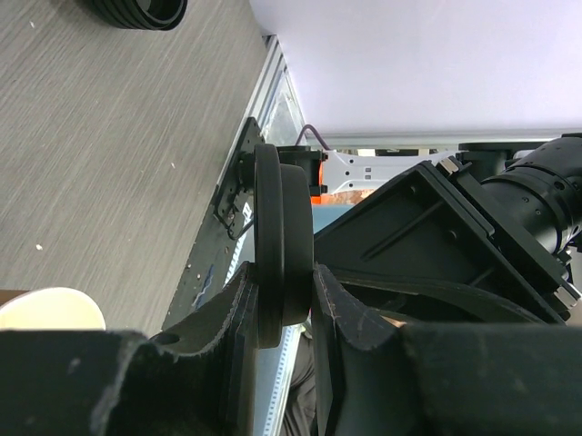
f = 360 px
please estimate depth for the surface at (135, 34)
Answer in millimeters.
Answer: 370 millimeters.
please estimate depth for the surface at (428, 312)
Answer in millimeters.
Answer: 189 millimeters.
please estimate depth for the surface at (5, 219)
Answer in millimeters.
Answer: 262 millimeters.
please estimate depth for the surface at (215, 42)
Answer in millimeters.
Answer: 513 millimeters.
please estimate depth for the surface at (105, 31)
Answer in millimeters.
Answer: 335 millimeters.
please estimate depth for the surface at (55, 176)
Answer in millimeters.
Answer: 296 millimeters.
